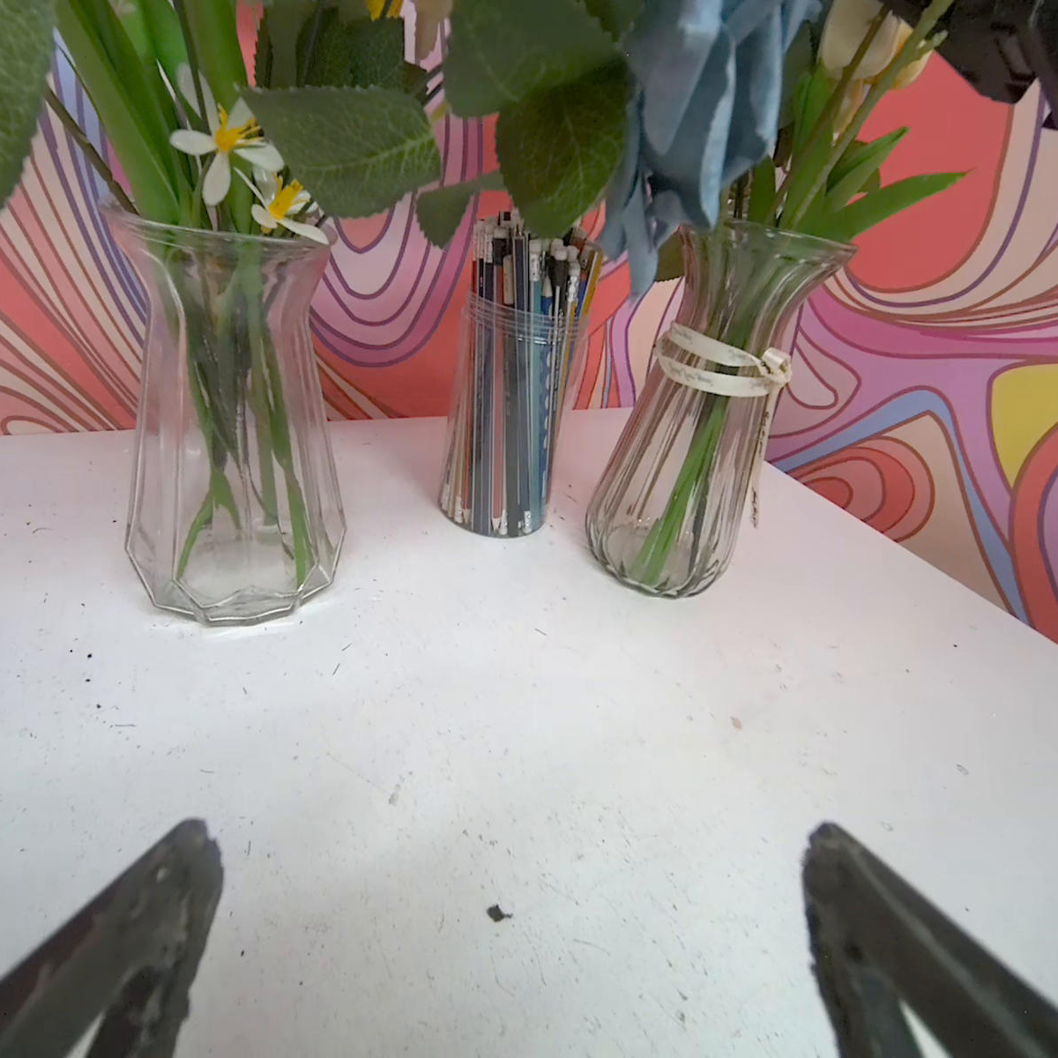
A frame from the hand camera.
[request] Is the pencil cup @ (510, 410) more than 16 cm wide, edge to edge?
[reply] No
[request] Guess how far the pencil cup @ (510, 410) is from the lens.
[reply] Roughly 38.5 cm.
